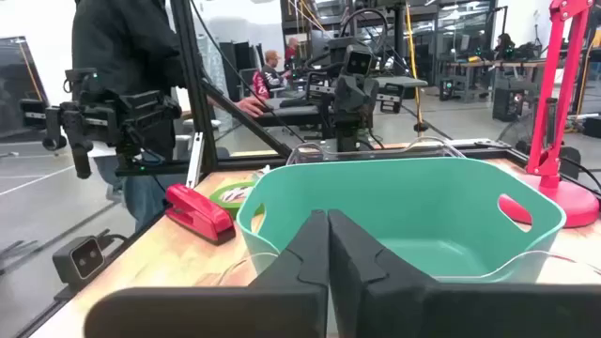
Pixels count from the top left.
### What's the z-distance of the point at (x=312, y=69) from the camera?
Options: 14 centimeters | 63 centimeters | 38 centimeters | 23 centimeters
63 centimeters

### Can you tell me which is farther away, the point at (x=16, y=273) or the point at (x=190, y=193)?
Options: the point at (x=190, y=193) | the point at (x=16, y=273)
the point at (x=16, y=273)

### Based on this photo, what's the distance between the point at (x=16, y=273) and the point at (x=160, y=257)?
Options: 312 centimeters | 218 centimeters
218 centimeters

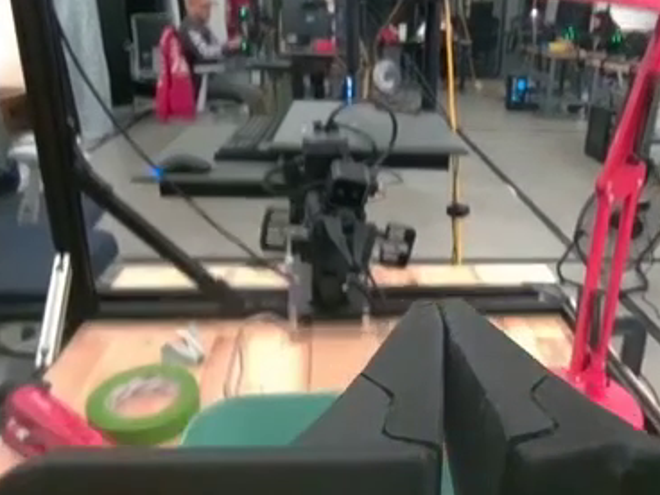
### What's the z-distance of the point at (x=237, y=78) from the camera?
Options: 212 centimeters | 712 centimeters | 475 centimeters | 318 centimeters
475 centimeters

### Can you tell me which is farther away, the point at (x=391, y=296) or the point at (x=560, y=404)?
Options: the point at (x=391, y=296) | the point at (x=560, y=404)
the point at (x=391, y=296)

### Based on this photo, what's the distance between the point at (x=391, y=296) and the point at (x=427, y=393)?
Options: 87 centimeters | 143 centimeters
87 centimeters

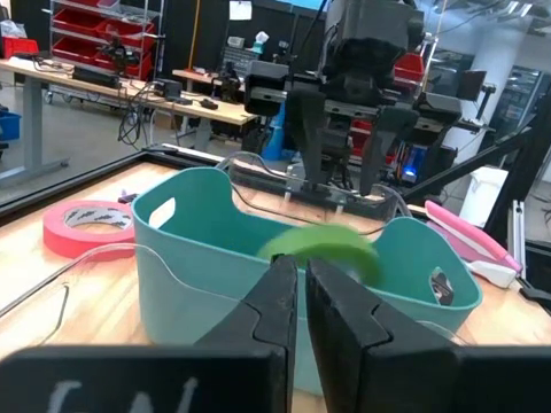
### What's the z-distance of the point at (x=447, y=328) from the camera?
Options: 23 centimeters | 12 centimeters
23 centimeters

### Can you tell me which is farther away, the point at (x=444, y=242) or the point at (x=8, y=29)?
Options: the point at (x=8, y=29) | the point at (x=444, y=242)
the point at (x=8, y=29)

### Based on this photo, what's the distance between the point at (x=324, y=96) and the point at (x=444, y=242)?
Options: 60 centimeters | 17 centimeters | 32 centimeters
17 centimeters

